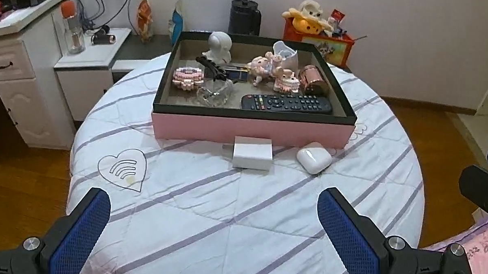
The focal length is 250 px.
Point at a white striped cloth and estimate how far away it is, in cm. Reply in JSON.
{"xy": [237, 236], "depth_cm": 24.5}
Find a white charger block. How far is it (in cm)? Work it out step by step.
Location: (253, 152)
Edge pixels: (233, 151), (272, 155)
Apparent size = sqrt((272 - 233)^2 + (155 - 151)^2) = 39 px
Actual size: about 5.1 cm
Depth = focal length * actual size / apparent size = 250 * 5.1 / 39 = 32.7 cm
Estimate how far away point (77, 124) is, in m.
1.274
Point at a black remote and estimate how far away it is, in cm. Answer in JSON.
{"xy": [286, 104], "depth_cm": 38.9}
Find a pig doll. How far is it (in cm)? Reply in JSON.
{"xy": [260, 67], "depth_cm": 43.0}
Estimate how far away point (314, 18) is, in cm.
100.4
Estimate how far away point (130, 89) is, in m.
0.421
